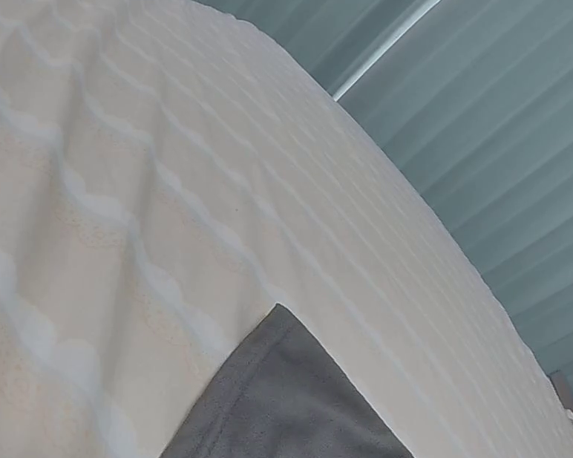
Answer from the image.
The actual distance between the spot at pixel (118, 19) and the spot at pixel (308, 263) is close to 36.5 cm.
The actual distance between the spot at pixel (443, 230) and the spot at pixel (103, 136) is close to 96.8 cm.
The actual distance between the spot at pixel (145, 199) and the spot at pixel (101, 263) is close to 6.6 cm.
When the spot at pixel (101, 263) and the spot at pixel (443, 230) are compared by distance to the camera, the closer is the spot at pixel (101, 263).
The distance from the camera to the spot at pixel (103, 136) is 23.9 cm.
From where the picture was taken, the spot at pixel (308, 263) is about 31.9 cm away.
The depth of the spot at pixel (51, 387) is 11.1 cm.
